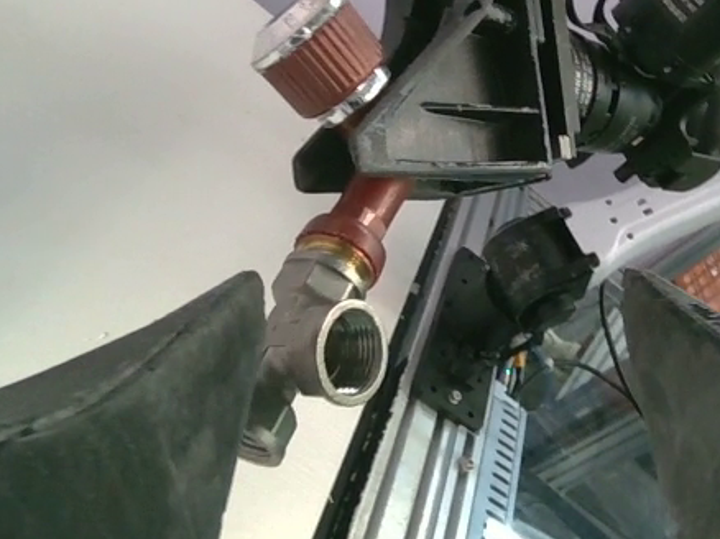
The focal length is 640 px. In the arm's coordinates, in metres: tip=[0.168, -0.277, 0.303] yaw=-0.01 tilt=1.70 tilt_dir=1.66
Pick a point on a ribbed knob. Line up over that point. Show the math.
Ribbed knob: pixel (318, 51)
Spot straight below the gripper: (374, 351)
Gap right in the image ~ -0.044 m
Gap up in the image ~ 0.077 m
Image right, in the arm's axes = (cos(yaw), sin(yaw)) = (cos(-0.01), sin(-0.01)) = (1.000, -0.010)
Image up, in the arm's axes = (-sin(yaw), cos(yaw)) = (0.010, 1.000)
Move = gap right * image right + gap up * image up = -0.044 * (1.000, -0.010) + 0.077 * (0.010, 1.000) = (-0.043, 0.077) m
New position = tip + move = (0.168, -0.277) + (-0.043, 0.077) = (0.125, -0.200) m
Length of the move = sqrt((-0.043)**2 + 0.077**2) = 0.088 m
Lined up before the move (within 0.02 m)? 0.088 >= 0.02, so no
